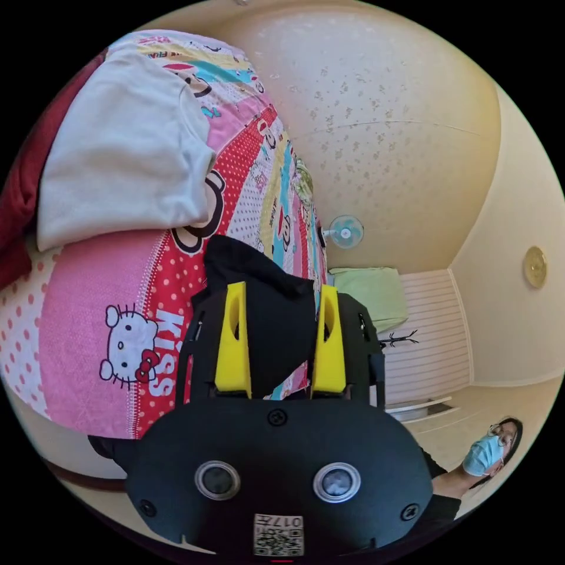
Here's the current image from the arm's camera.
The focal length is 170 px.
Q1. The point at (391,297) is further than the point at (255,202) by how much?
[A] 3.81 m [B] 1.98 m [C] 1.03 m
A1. [B]

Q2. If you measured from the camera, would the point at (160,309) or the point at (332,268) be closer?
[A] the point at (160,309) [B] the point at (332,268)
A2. [A]

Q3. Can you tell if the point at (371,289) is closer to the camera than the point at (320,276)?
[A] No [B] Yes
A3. [A]

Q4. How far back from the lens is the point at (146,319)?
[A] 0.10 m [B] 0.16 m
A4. [B]

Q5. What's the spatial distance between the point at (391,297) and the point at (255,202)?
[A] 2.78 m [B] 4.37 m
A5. [A]

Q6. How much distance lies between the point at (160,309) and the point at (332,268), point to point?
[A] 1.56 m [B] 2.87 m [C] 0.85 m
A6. [B]

